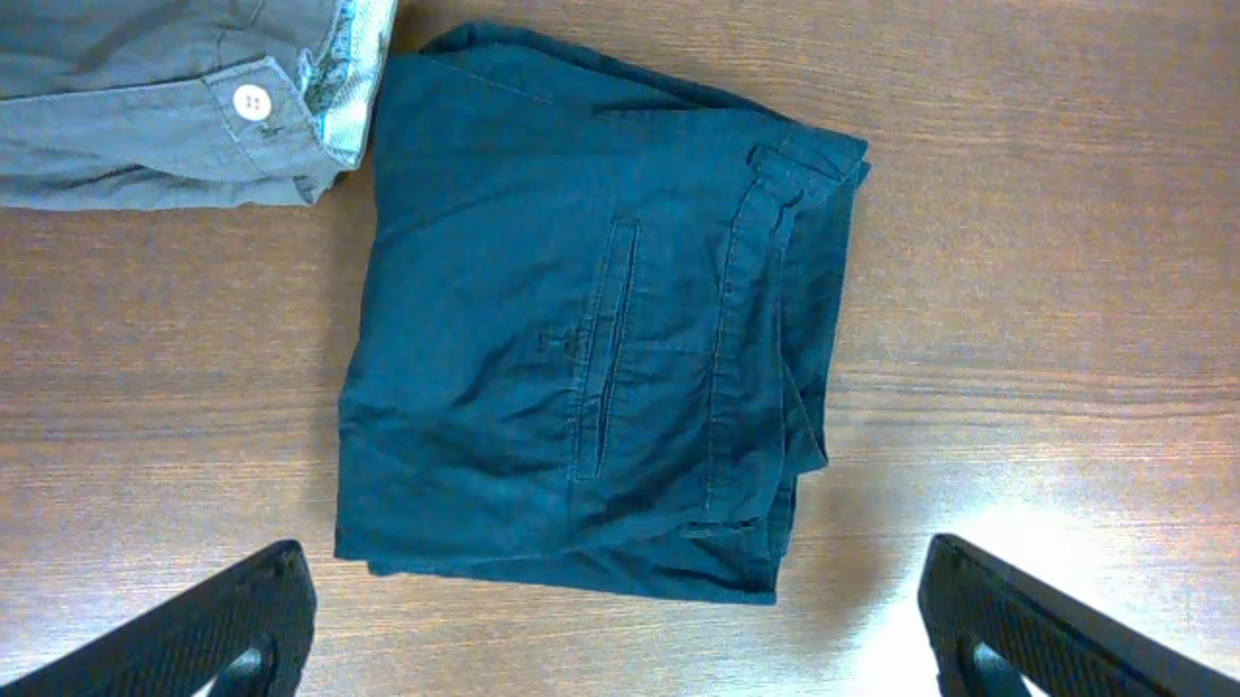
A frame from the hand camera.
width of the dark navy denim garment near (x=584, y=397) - 25.1 centimetres
